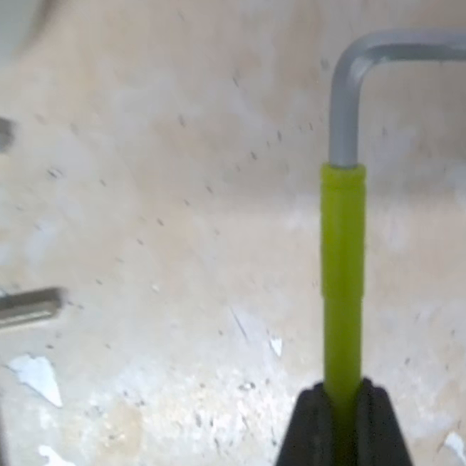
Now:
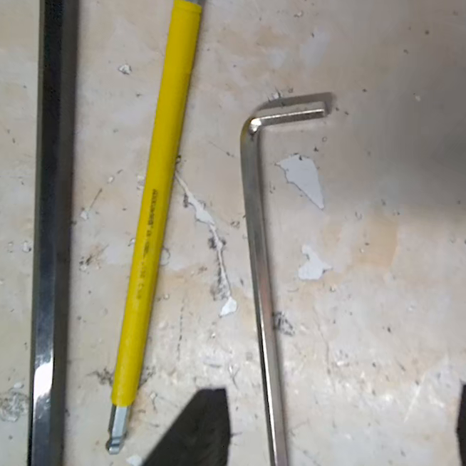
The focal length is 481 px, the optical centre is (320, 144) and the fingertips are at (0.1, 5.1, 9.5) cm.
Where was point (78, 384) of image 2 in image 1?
out of view
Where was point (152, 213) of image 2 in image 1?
out of view
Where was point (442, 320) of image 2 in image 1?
out of view
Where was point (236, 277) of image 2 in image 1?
out of view
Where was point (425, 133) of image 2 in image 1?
[165, 322]
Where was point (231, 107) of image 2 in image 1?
out of view
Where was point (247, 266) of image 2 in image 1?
out of view
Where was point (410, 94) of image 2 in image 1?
[148, 284]
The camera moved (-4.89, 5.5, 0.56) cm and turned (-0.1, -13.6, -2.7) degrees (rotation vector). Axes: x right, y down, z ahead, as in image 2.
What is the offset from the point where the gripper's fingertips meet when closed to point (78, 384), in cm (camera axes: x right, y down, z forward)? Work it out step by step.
In image 1: out of view, so can't triangulate
Depth by eye ≈ 18.6 cm
Right of the camera ≈ -9.4 cm
Down from the camera ≈ 8.7 cm
From the fingertips = (right, down, depth) − fingertips = (-9.4, 8.7, 18.6) − (0.1, 5.1, 9.5) = (-9.5, 3.6, 9.1) cm
Between the fingers? no
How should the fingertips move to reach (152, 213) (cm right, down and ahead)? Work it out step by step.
In image 1: out of view, so can't triangulate
Depth by eye ≈ 16.8 cm
Right of the camera = (x − centre x) × depth / focal length = (152 − 320) × 16.8 / 481 = -5.9 cm
Down from the camera = (y − centre y) × depth / focal length = (213 − 144) × 16.8 / 481 = 2.4 cm
From the fingertips = (right, down, depth) − fingertips = (-5.9, 2.4, 16.8) − (0.1, 5.1, 9.5) = (-6.0, -2.7, 7.3) cm
Between the fingers? no
